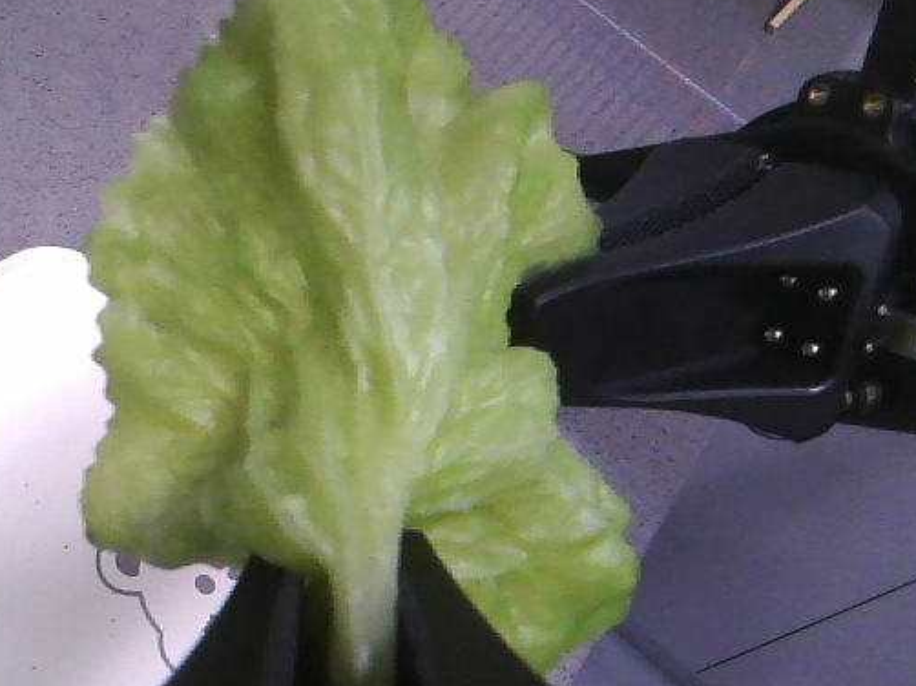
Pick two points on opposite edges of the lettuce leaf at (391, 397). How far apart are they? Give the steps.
Real span ≈ 6.4 cm
Edges: (108, 429), (553, 380)
Span in the image = sqrt((553 - 108)^2 + (429 - 380)^2) = 448 px
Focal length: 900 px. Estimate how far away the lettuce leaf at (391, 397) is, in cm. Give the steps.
Depth = focal length * real span / span in the image = 900 * 6.4 / 448 = 12.9 cm
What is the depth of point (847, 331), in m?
0.182
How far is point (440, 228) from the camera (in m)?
0.122
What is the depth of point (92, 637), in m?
0.417
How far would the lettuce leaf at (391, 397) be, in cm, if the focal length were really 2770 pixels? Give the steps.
Depth = focal length * real span / span in the image = 2770 * 6.4 / 448 = 39.6 cm
